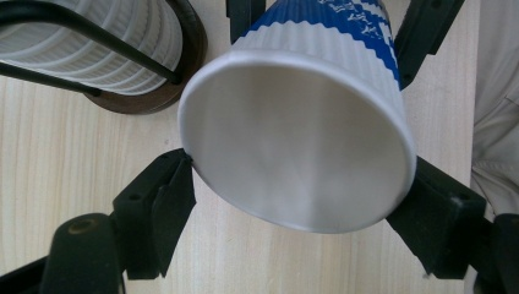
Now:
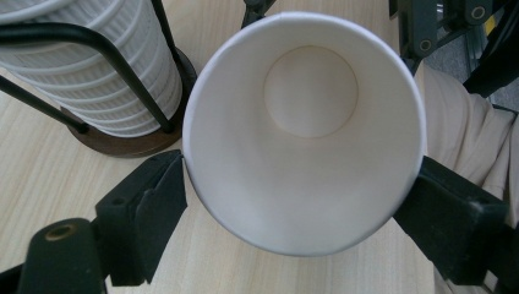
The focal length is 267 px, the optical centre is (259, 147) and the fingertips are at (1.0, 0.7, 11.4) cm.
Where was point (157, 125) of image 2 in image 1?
[163, 79]
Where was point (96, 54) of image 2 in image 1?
[60, 28]
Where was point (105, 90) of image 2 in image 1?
[93, 57]
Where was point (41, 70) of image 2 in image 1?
[18, 53]
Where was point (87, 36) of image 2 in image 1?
[38, 10]
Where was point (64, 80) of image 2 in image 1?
[46, 57]
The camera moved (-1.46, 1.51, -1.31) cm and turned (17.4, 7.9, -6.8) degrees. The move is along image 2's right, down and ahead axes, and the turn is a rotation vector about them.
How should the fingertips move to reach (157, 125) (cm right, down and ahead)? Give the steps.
Same point in image 1: (163, 79)
Lens distortion: small
Without the rotation = (163, 79) rotated by (-17.4, -7.9, 6.8) degrees = (128, 147)
Parallax in x = 128 - 157 = -29 px
Pixels from centre = 128 - 259 = -131 px
Depth = (focal length * move right - pixels from centre * move ahead) / parallax = (267 * (-1.46) - (-131) * (-1.31)) / (-29) = (-389.82 - 171.61) / (-29) = -561.43 / (-29) = 19.4 cm
Right of the camera = (x - centre x) * depth / focal length = (157 - 259) * 19.4 / 267 = -7.4 cm
Down from the camera = (y - centre y) * depth / focal length = (125 - 147) * 19.4 / 267 = -1.6 cm
From the fingertips = (right, down, depth) - fingertips = (-7.4, -1.6, 19.4) - (1.0, 0.7, 11.4) = (-8.4, -2.3, 8.0) cm
Between the fingers? no
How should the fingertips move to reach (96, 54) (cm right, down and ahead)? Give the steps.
Same point in image 1: (60, 28)
Lens distortion: small
Without the rotation = (60, 28) rotated by (-17.4, -7.9, 6.8) degrees = (32, 84)
Parallax in x = 32 - 96 = -64 px
Pixels from centre = 32 - 259 = -227 px
Depth = (focal length * move right - pixels from centre * move ahead) / parallax = (267 * (-1.46) - (-227) * (-1.31)) / (-64) = (-389.82 - 297.37) / (-64) = -687.19 / (-64) = 10.7 cm
Right of the camera = (x - centre x) * depth / focal length = (96 - 259) * 10.7 / 267 = -6.5 cm
Down from the camera = (y - centre y) * depth / focal length = (54 - 147) * 10.7 / 267 = -3.7 cm
From the fingertips = (right, down, depth) - fingertips = (-6.5, -3.7, 10.7) - (1.0, 0.7, 11.4) = (-7.5, -4.4, -0.7) cm
Between the fingers? no
